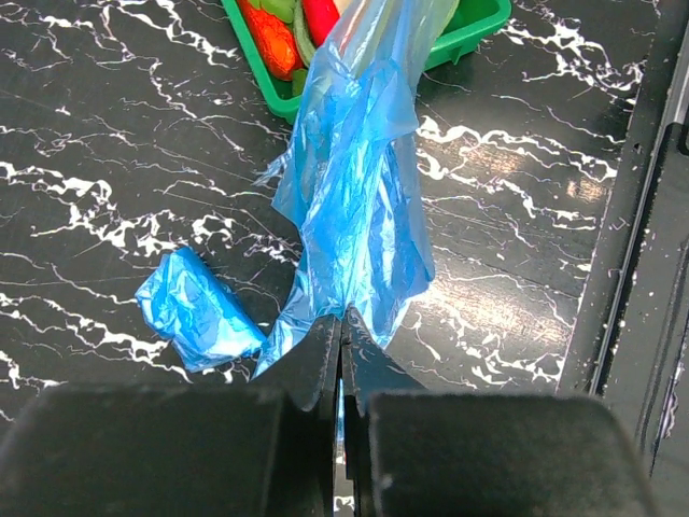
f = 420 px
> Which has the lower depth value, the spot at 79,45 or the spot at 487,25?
That would be the spot at 487,25.
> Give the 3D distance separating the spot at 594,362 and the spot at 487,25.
They're about 34.3cm apart.
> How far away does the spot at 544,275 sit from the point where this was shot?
I'd say 42.1cm.
